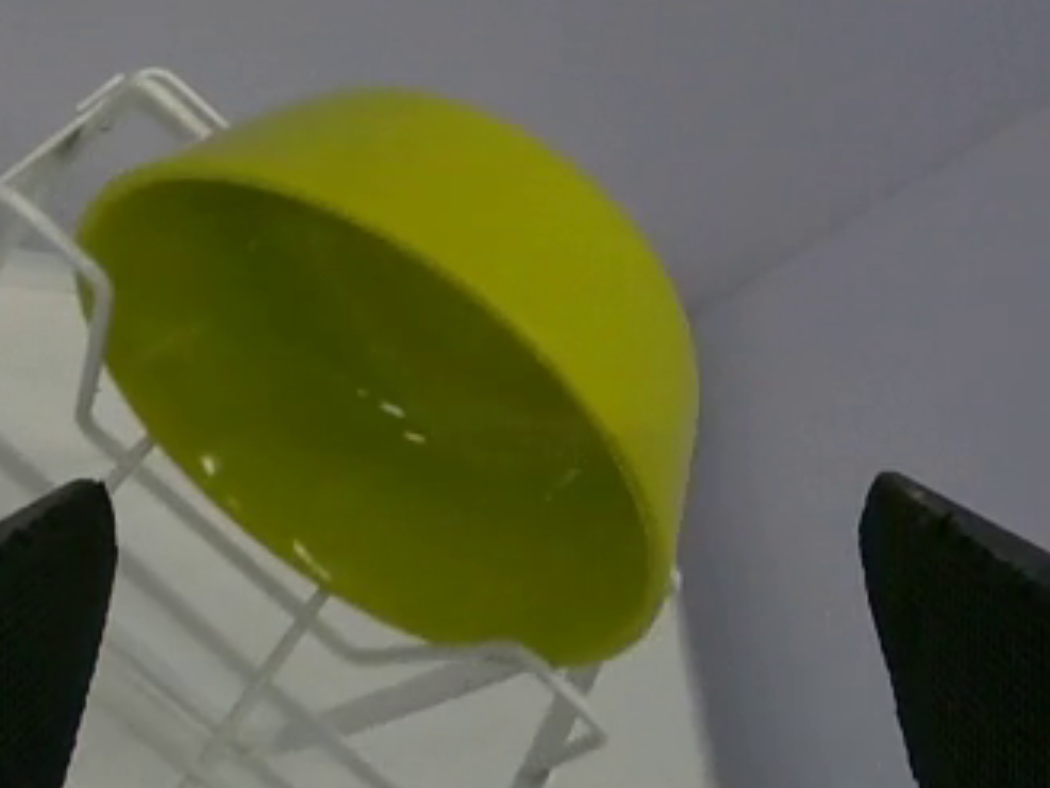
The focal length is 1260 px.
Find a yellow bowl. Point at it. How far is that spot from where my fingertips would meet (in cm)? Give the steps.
Where the fingertips would meet: pixel (486, 474), depth ≈ 14.9 cm
Yellow bowl: pixel (403, 342), depth ≈ 24.5 cm
Forward = object depth - fingertip depth = 24.5 - 14.9 = 9.6 cm
Right of the fingertips ≈ -1.7 cm
Down from the fingertips ≈ -1.4 cm
Distance = √(forward² + right² + down²) = √(9.6² + (-1.7)² + (-1.4)²) = 9.8 cm
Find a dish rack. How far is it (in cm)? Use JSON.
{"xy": [263, 716], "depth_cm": 46.8}
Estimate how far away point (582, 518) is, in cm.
22.9
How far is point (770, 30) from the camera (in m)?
0.472
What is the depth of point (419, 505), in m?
0.248
